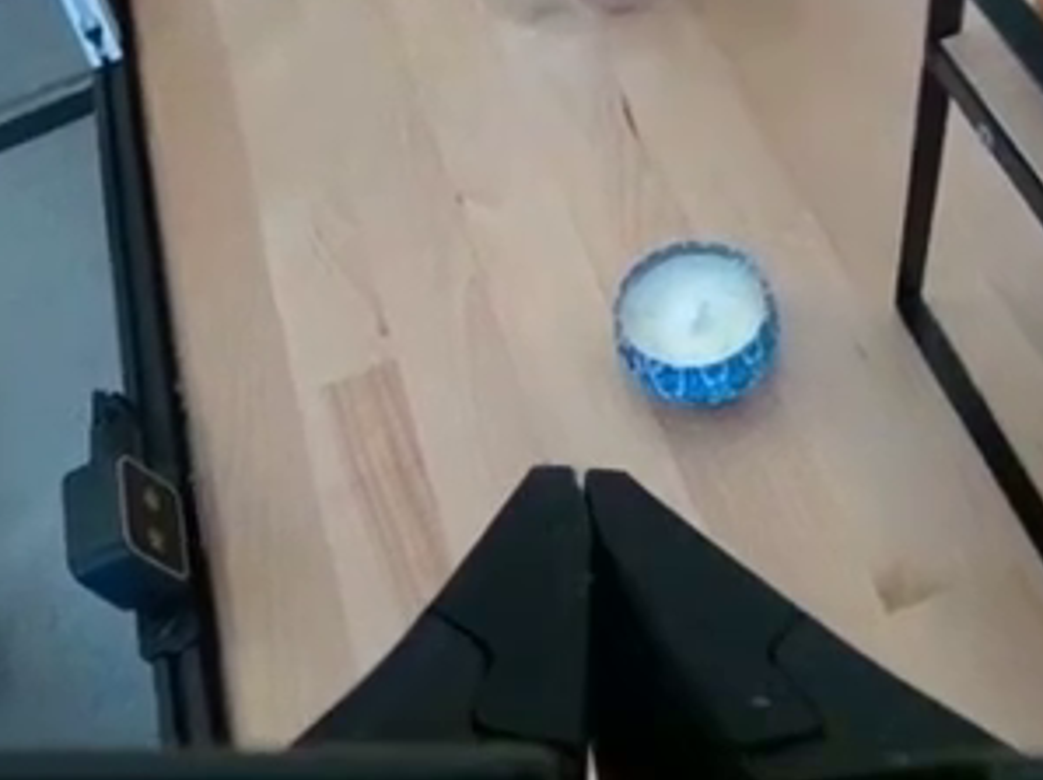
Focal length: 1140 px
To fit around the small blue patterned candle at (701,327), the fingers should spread 6.0 cm.
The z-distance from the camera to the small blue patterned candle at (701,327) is 43.4 cm.
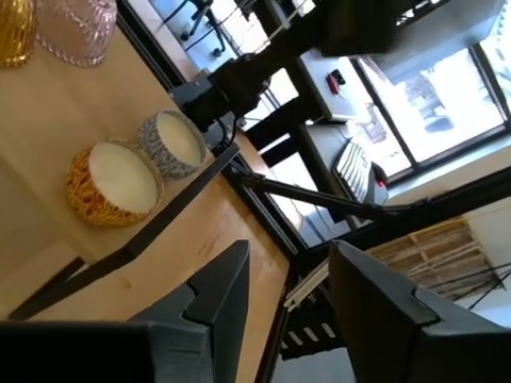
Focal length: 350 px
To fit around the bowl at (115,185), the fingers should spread 6.4 cm.
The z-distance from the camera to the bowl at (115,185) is 22.7 cm.
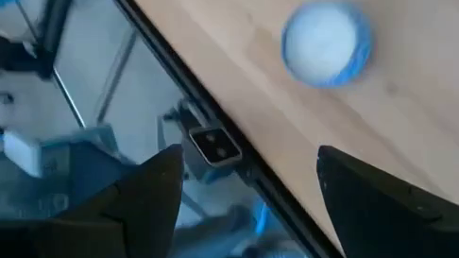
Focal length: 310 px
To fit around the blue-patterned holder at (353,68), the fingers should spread 6.4 cm.
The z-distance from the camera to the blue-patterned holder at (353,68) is 21.1 cm.
